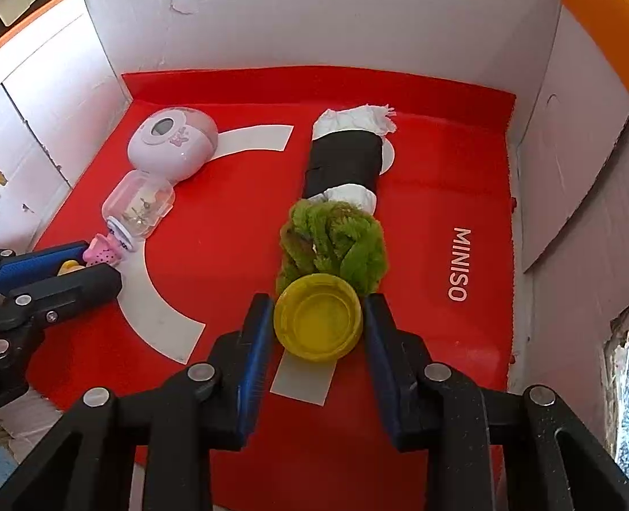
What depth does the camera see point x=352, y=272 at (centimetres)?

About 12.4 cm

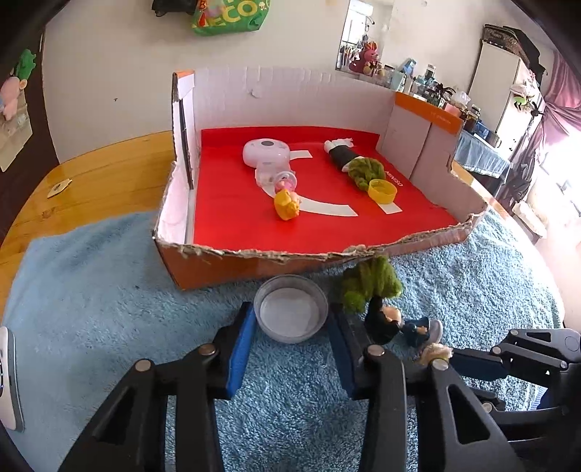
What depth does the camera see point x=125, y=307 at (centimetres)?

About 11.2 cm

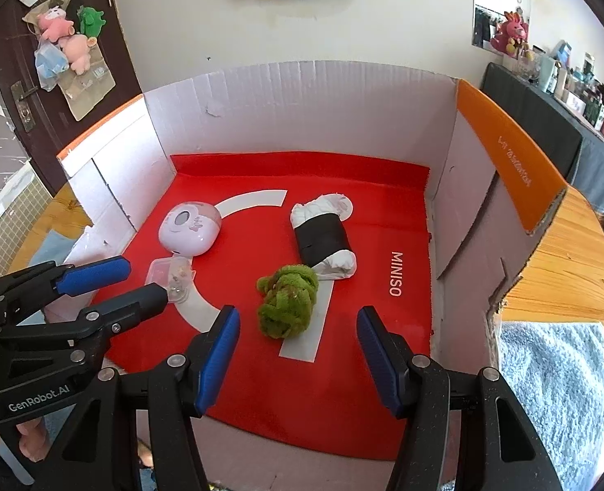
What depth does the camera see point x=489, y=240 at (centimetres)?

About 9.5 cm

